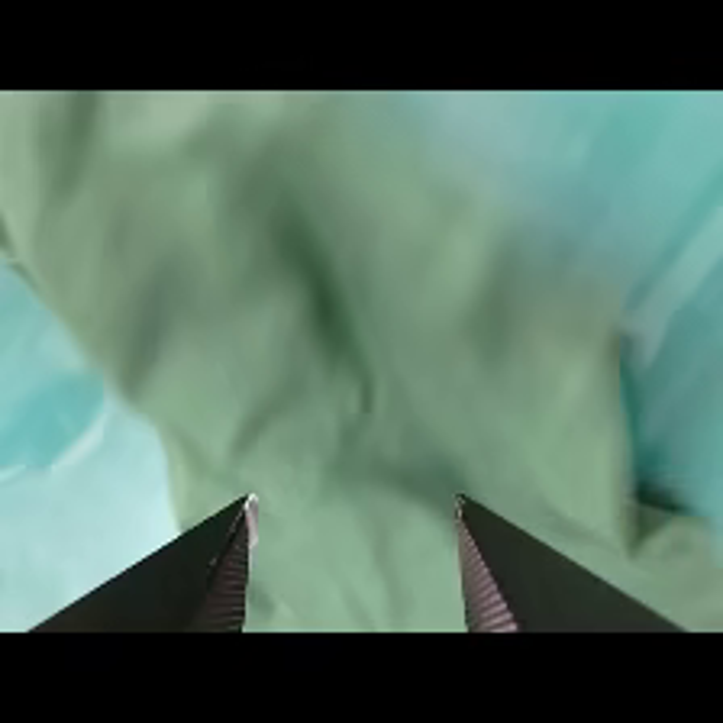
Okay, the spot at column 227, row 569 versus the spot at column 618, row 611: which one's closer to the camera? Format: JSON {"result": "spot at column 618, row 611"}
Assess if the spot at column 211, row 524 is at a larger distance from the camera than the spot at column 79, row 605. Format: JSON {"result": true}
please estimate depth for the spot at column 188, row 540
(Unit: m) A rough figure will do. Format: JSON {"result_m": 0.14}
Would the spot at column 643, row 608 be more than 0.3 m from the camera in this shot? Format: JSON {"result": false}
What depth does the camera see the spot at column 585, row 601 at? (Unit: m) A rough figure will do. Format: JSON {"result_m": 0.11}
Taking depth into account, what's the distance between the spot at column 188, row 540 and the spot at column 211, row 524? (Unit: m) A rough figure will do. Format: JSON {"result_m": 0.01}
